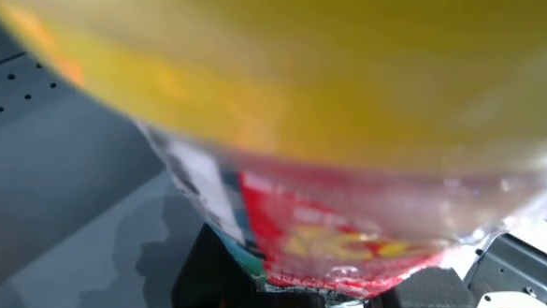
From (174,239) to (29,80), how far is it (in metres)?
0.21

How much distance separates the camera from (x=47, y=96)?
28.0 cm

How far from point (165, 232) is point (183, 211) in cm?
2.1

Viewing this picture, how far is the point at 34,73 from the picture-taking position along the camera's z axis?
0.29 meters

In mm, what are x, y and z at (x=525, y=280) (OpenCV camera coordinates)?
(341, 171, 399)

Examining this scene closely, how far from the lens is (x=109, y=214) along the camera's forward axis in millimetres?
224

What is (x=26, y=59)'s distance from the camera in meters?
0.28

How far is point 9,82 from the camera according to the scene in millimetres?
278

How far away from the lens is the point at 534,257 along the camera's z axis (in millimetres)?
409

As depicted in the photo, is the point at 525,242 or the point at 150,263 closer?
the point at 150,263

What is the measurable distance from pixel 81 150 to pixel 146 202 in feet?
0.25

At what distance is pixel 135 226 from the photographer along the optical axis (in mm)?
222

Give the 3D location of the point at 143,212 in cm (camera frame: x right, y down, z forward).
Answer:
(-9.7, 4.4, 22.9)

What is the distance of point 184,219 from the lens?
0.23m

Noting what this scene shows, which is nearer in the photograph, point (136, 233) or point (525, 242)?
point (136, 233)

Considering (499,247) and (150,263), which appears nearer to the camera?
(150,263)

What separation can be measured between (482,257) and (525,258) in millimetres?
54

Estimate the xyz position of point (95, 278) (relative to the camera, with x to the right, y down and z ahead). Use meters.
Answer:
(-0.116, 0.081, 0.197)

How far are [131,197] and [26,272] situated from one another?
0.252 ft

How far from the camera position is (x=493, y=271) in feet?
1.34

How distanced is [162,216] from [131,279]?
48 millimetres
